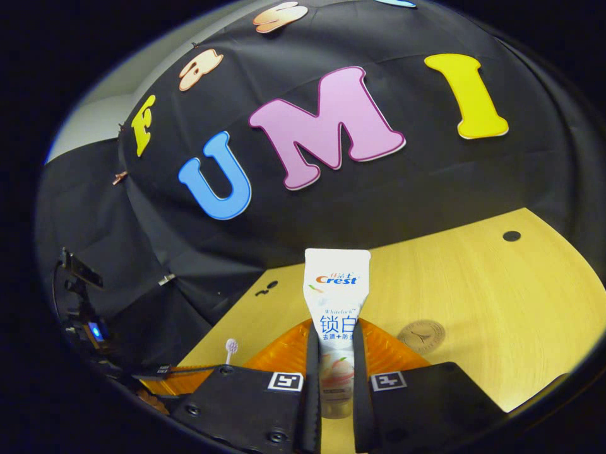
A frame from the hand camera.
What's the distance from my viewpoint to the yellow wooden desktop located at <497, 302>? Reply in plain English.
In this image, the depth of the yellow wooden desktop located at <497, 302> is roughly 0.207 m.

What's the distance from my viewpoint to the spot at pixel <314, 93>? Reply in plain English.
In this image, the depth of the spot at pixel <314, 93> is roughly 0.413 m.

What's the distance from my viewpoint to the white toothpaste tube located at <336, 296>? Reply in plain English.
In this image, the depth of the white toothpaste tube located at <336, 296> is roughly 0.117 m.

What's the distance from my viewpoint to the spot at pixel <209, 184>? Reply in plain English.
In this image, the depth of the spot at pixel <209, 184> is roughly 0.674 m.

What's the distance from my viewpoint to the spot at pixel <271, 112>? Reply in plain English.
In this image, the depth of the spot at pixel <271, 112> is roughly 0.476 m.

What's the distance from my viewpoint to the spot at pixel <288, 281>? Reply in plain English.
In this image, the depth of the spot at pixel <288, 281> is roughly 0.757 m.

